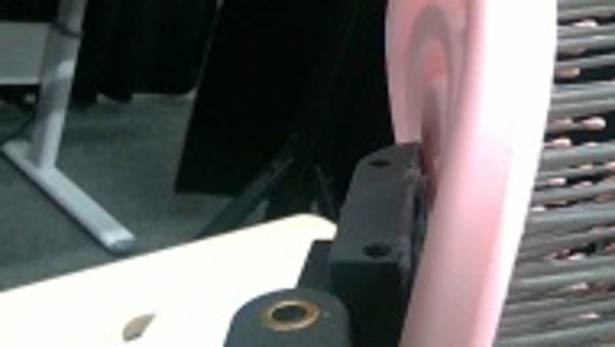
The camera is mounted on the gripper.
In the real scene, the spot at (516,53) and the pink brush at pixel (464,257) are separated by 0.02 meters, point to point.
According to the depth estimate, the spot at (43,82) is 1.83 meters from the camera.
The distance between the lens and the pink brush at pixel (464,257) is 0.06 meters.
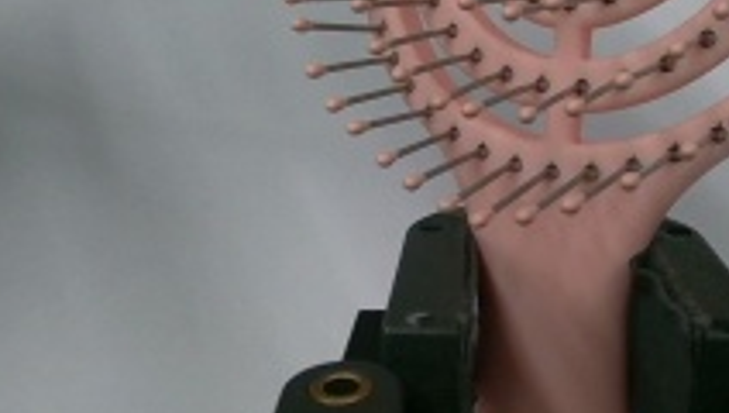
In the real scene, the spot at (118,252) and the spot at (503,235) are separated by 0.15 meters, point to point.
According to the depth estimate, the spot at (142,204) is 0.22 meters from the camera.
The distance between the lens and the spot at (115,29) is 0.28 meters.
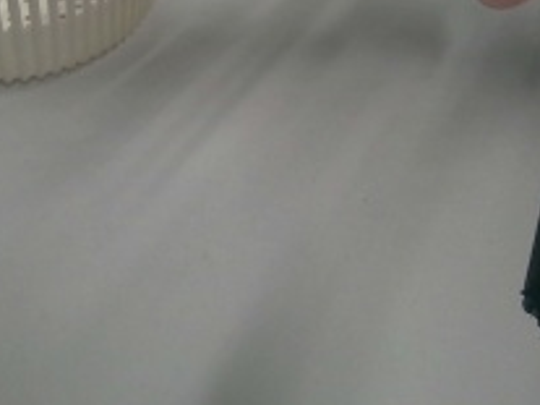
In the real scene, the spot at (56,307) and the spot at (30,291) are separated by 0.01 meters, point to point.
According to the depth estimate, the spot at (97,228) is 0.20 meters from the camera.
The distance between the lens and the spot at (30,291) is 0.18 meters.
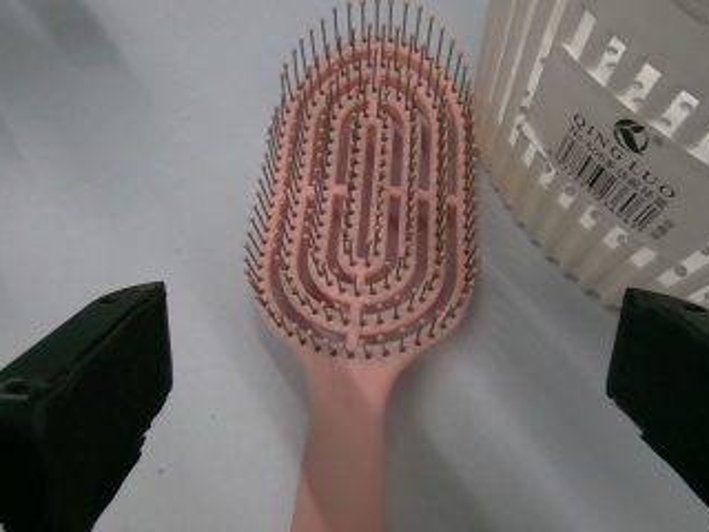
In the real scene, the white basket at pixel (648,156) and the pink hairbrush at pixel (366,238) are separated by 0.08 meters, point to point.
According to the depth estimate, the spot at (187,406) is 0.15 meters from the camera.
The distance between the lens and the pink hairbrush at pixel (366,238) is 0.15 meters.
